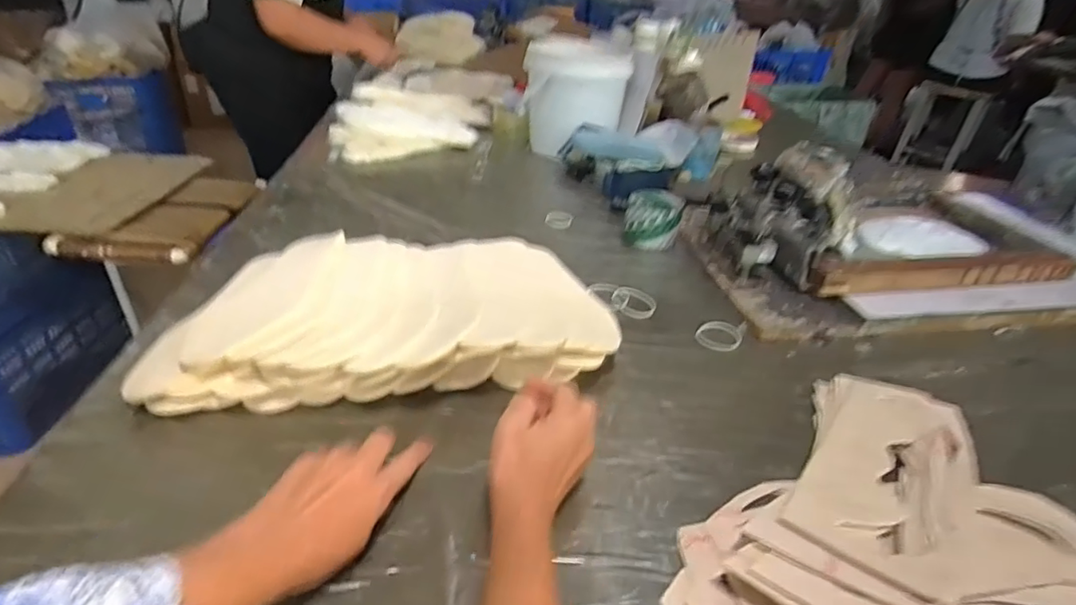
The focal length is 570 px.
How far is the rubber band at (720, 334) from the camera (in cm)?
64.9
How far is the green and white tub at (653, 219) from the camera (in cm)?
85.3
